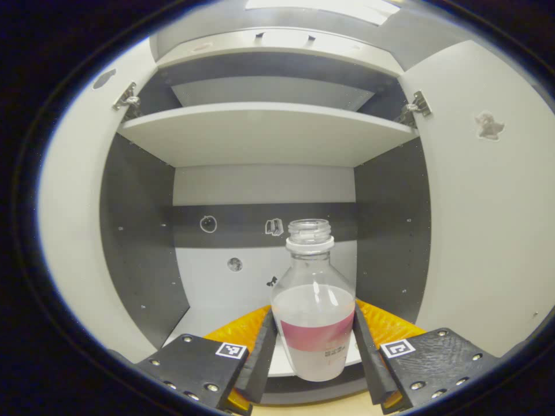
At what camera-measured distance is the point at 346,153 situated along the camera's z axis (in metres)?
0.387

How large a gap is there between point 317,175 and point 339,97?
25.9 centimetres

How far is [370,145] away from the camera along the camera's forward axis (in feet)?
1.067

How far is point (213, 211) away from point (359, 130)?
38.4 cm

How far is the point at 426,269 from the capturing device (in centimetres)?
22.0

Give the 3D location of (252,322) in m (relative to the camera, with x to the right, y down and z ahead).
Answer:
(-0.023, 0.094, 0.112)

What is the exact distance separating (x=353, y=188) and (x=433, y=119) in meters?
0.333

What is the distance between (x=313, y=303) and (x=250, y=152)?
35.9 centimetres

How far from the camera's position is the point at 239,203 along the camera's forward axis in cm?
46.0

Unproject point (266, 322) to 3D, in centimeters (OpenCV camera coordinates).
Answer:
(-1.2, 9.3, 10.9)

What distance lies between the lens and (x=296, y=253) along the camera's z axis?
113 mm

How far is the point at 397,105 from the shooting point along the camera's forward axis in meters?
0.273

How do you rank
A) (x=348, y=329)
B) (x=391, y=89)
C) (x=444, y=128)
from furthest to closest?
(x=391, y=89) → (x=444, y=128) → (x=348, y=329)

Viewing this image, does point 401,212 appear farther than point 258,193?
No

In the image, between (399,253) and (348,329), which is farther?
(399,253)

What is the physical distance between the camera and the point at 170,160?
38.1 centimetres

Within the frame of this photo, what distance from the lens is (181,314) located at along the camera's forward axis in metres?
0.355

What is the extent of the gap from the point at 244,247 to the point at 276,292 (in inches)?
13.85

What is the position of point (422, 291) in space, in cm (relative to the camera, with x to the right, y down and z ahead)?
(24.8, 17.0, 21.8)

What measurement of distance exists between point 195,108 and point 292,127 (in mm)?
157

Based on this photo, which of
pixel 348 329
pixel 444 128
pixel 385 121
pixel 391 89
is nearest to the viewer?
pixel 348 329

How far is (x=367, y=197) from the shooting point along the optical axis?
1.417 feet

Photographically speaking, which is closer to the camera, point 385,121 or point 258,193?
point 385,121
